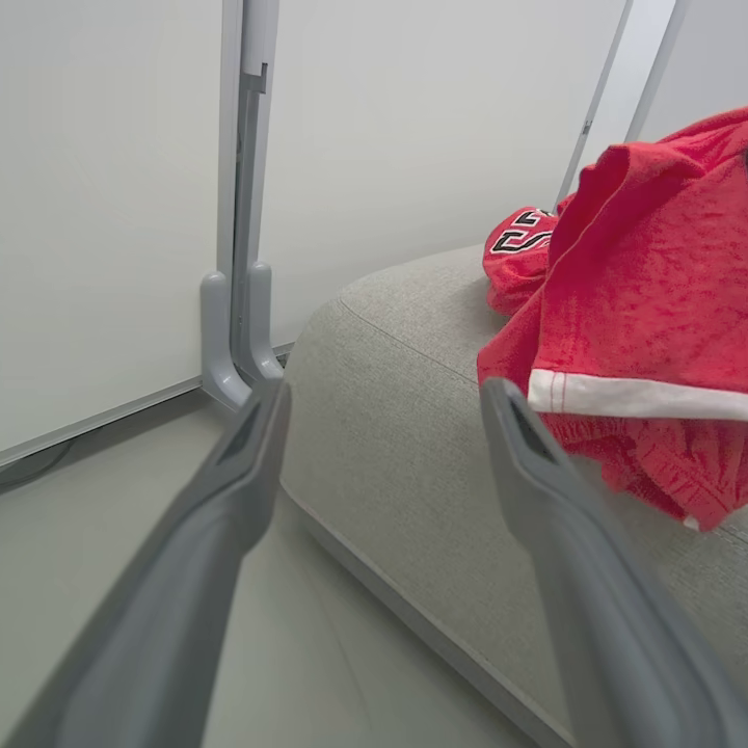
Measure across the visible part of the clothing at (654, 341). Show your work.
Real size ≈ 17.7 cm
Edge pixels: (646, 143), (661, 508)
Size in pixels = √((661 − 646)² + (508 − 143)²) = 365 px
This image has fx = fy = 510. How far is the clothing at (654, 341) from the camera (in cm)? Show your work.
Distance = focal length × real size ÷ size in pixels = 510 × 17.7 ÷ 365 = 24.7 cm
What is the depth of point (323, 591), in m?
0.585
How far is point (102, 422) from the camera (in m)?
0.655
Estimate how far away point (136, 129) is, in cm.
52.4
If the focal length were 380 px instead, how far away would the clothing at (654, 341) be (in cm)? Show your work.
Distance = focal length × real size ÷ size in pixels = 380 × 17.7 ÷ 365 = 18.4 cm
